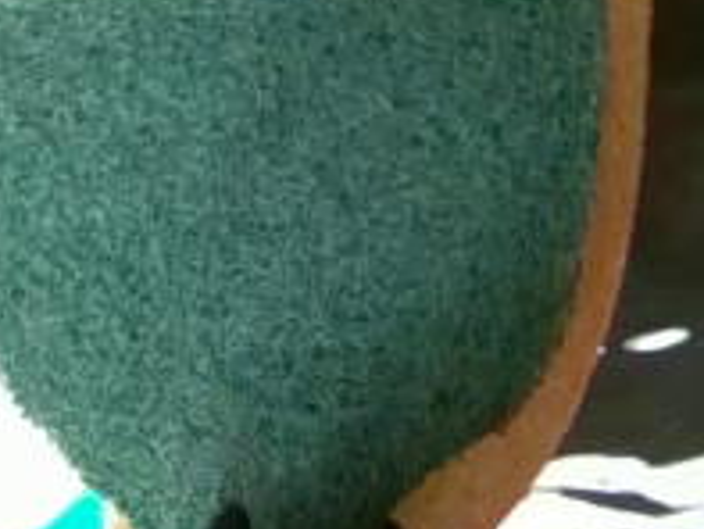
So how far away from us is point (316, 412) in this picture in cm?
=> 8.7 cm
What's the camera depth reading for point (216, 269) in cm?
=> 8.8 cm
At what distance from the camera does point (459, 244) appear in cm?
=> 9.0 cm
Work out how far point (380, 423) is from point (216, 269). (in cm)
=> 1.7 cm
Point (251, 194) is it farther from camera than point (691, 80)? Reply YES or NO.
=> NO
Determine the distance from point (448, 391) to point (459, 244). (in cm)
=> 1.1 cm
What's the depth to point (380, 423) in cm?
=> 8.7 cm
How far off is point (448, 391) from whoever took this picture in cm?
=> 9.0 cm
